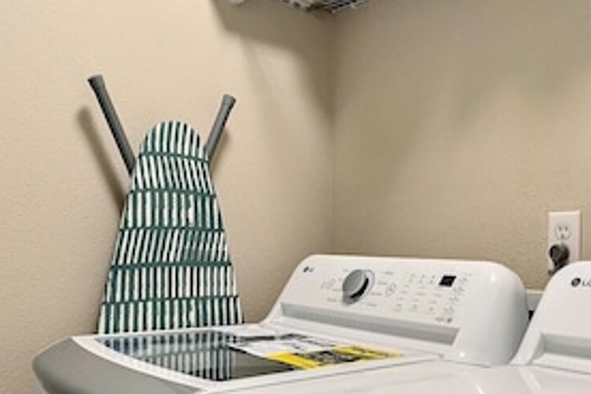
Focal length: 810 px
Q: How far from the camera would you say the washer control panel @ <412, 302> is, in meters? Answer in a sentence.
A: The distance between the lens and the washer control panel @ <412, 302> is 1.385 meters.
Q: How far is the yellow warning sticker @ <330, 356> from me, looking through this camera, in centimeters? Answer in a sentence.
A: The distance between the lens and the yellow warning sticker @ <330, 356> is 125.5 centimeters.
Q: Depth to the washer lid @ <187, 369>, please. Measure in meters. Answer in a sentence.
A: The washer lid @ <187, 369> is at a depth of 1.125 meters.
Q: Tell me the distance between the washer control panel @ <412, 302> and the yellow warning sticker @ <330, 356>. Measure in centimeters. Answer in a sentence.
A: Going straight from the washer control panel @ <412, 302> to the yellow warning sticker @ <330, 356> covers 20.1 centimeters.
